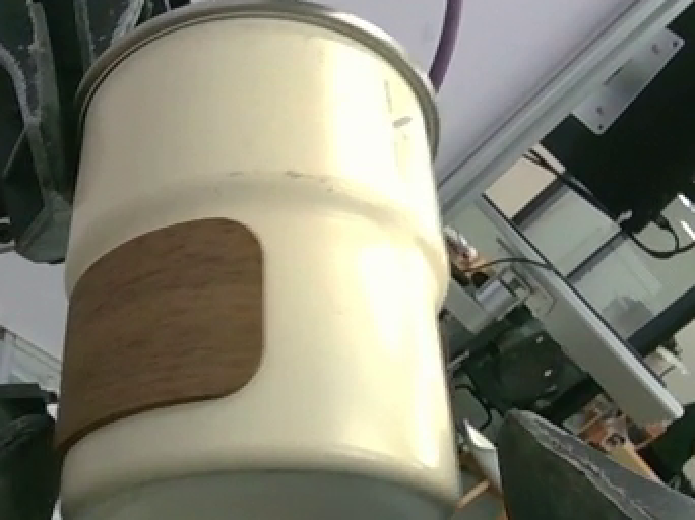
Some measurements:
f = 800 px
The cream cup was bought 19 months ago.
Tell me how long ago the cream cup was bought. The cream cup was bought 19 months ago.
The point at column 655, row 116 or the cream cup at column 250, row 350: which one is nearer the camera? cream cup at column 250, row 350
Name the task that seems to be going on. Gripping or handling a cup
the point at column 157, row 468 further than 0.2 m from cam
Answer yes or no. no
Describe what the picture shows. A cream cup with a metal rim and a brown wood-look patch is seen close up between dark gripper fingers, with a cluttered indoor workspace behind it.
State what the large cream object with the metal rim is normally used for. Holding drinks
